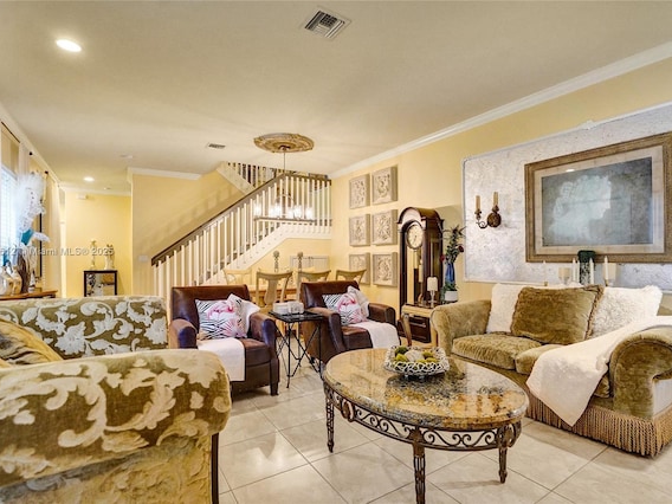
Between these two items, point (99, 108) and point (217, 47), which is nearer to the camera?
point (217, 47)

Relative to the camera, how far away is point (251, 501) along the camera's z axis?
175cm

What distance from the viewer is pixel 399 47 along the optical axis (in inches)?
108

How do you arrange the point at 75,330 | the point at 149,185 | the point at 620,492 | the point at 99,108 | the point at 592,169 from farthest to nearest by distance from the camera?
the point at 149,185
the point at 99,108
the point at 592,169
the point at 75,330
the point at 620,492

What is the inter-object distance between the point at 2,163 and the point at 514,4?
5.02m

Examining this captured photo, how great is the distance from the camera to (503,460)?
6.01 ft

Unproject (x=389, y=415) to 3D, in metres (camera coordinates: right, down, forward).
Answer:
(0.23, 0.69, 1.57)

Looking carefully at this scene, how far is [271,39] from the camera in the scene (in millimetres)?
2649

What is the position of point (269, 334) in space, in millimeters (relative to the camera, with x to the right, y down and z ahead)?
(-563, 694, 3142)

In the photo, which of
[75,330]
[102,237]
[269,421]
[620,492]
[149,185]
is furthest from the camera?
[102,237]

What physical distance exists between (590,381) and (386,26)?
2576 millimetres

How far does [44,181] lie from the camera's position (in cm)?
521

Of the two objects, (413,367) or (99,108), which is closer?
(413,367)

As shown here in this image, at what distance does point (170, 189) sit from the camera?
673 cm

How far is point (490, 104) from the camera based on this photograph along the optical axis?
3783mm

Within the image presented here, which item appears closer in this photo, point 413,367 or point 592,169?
point 413,367

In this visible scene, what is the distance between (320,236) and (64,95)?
4.16m

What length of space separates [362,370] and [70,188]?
8314 millimetres

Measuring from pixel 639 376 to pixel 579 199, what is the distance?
5.95 ft

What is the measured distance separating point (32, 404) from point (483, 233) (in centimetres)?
408

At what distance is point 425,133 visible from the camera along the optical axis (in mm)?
4608

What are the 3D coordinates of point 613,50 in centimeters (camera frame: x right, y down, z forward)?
(212, -154, 281)

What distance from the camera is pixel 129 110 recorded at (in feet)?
12.7
